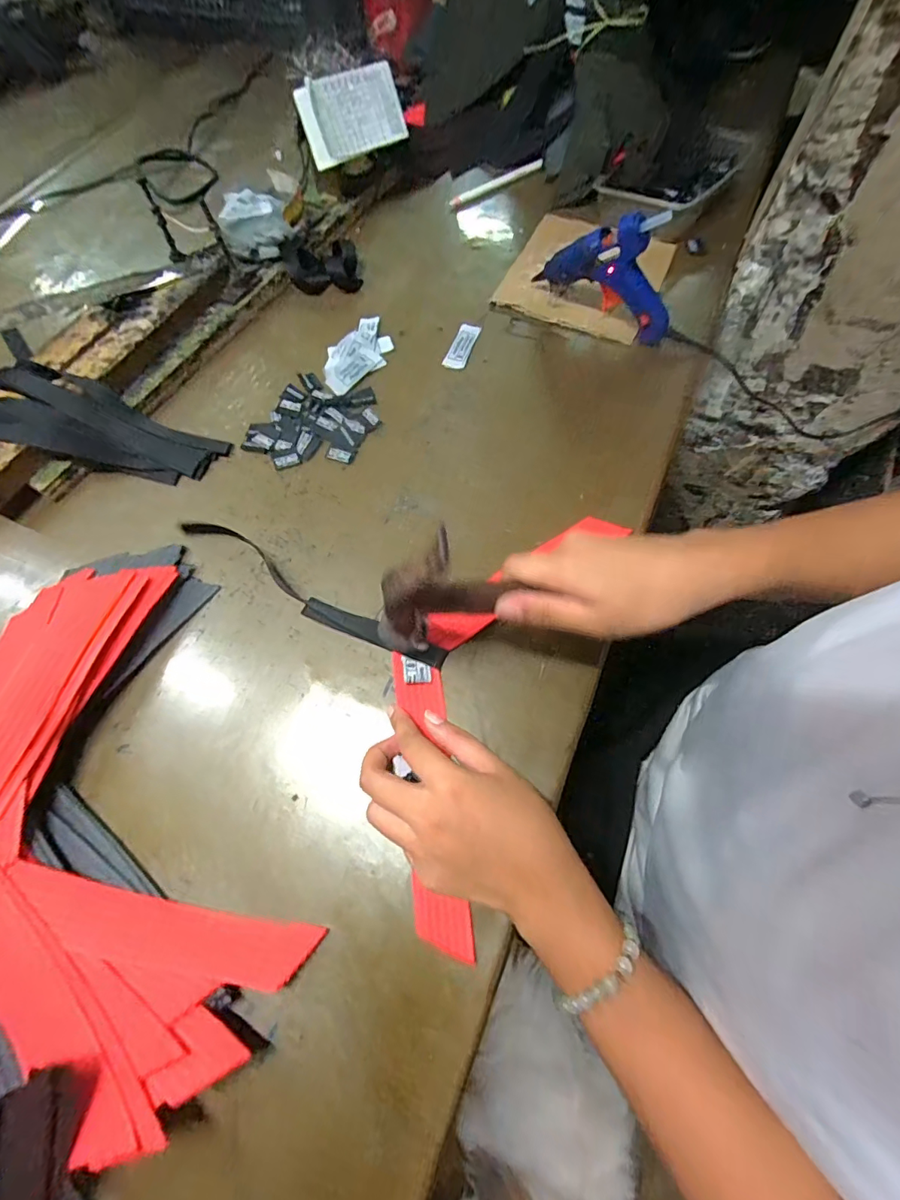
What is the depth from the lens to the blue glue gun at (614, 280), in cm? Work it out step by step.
Edge pixels: (532, 279), (671, 213)
True size across the line of sight ≈ 14.2 cm
Size in pixels = √((671 − 532)² + (279 − 213)²) = 154 px
Focal length ≈ 480 px
Depth = focal length × true size ÷ size in pixels = 480 × 14.2 ÷ 154 = 44.3 cm
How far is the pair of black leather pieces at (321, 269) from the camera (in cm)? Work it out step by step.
Edge pixels: (282, 262), (359, 262)
True size across the line of sight ≈ 8.3 cm
Size in pixels = 359 − 282 = 77 px
Depth = focal length × true size ÷ size in pixels = 480 × 8.3 ÷ 77 = 51.7 cm
